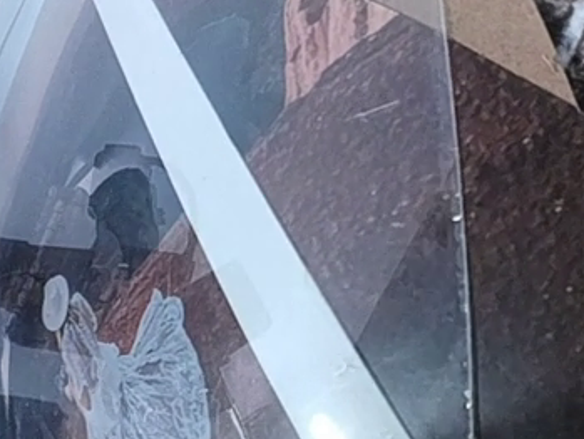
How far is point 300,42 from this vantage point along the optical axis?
0.138 m

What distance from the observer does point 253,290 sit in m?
0.139

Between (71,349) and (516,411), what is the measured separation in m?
0.166

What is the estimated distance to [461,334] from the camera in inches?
4.00

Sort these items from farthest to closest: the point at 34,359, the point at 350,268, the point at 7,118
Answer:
1. the point at 7,118
2. the point at 34,359
3. the point at 350,268

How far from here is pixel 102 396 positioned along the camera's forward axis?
0.185 m

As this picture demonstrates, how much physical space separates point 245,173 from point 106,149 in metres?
0.076

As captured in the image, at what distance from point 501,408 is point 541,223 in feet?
0.112

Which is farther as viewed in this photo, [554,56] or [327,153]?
[327,153]

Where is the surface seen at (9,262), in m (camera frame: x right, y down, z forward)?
(-0.138, 0.019, 0.256)

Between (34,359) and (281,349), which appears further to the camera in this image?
(34,359)

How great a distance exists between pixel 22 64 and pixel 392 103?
23.6 centimetres

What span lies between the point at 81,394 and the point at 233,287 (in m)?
0.094

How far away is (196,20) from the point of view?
169 millimetres

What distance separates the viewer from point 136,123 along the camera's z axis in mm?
185

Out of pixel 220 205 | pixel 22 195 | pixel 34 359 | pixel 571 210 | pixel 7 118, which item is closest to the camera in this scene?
pixel 571 210

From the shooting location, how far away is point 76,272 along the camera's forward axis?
8.02 inches

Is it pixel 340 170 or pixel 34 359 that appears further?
pixel 34 359

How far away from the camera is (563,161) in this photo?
0.093m

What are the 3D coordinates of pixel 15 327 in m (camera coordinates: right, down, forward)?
(-0.130, 0.048, 0.245)

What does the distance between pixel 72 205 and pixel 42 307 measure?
0.157ft

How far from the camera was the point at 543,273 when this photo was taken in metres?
0.093

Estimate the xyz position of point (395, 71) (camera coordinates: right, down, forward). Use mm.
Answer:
(22, -32, 119)
